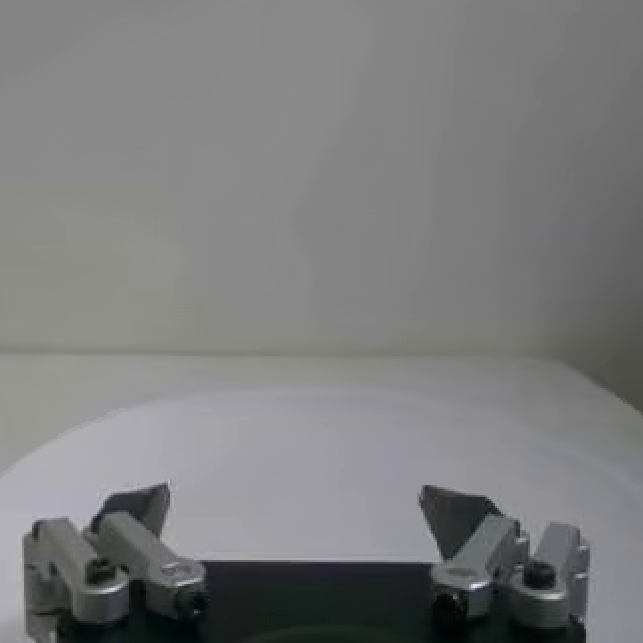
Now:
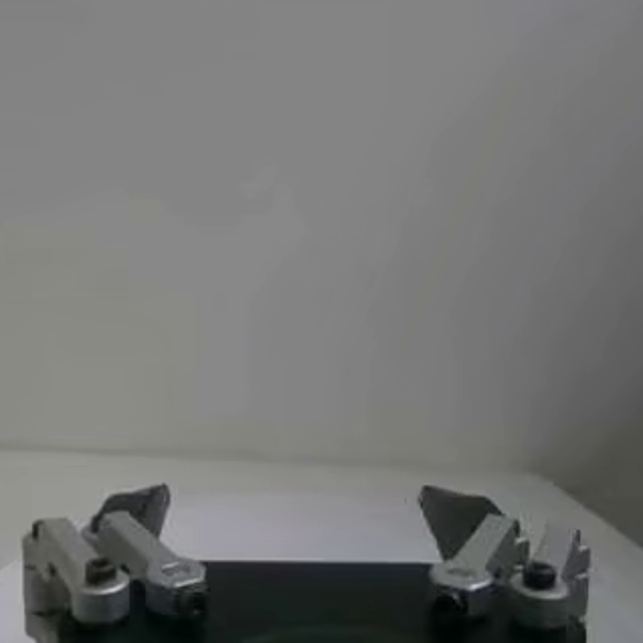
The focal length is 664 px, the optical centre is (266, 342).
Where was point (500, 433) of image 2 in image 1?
[520, 319]
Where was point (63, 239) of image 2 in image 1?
[63, 136]
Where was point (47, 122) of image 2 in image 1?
[35, 9]
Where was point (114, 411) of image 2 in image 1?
[127, 311]
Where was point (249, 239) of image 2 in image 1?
[254, 126]
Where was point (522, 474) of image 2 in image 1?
[542, 359]
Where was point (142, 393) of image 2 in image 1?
[154, 292]
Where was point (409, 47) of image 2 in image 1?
out of view
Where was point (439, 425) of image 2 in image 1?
[457, 313]
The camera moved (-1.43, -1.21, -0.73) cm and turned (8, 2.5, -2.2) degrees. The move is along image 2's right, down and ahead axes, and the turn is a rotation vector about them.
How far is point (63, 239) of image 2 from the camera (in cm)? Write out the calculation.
In image 1: (63, 136)
Lens distortion: small
Corrected for the turn = (63, 136) rotated by (-8, -2.5, 2.2) degrees = (44, 224)
Disparity in x = 44 - 63 = -19 px
Pixels from centre = 44 - 266 = -222 px
Depth = (focal length * move right - pixels from centre * move ahead) / disparity = (664 * (-1.43) - (-222) * (-0.73)) / (-19) = (-949.52 - 162.06) / (-19) = -1111.58 / (-19) = 58.5 cm
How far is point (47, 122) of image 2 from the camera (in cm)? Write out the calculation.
In image 1: (35, 9)
Lens distortion: small
Corrected for the turn = (35, 9) rotated by (-8, -2.5, 2.2) degrees = (27, 105)
Disparity in x = 27 - 47 = -20 px
Pixels from centre = 27 - 266 = -239 px
Depth = (focal length * move right - pixels from centre * move ahead) / disparity = (664 * (-1.43) - (-239) * (-0.73)) / (-20) = (-949.52 - 174.47) / (-20) = -1123.99 / (-20) = 56.2 cm
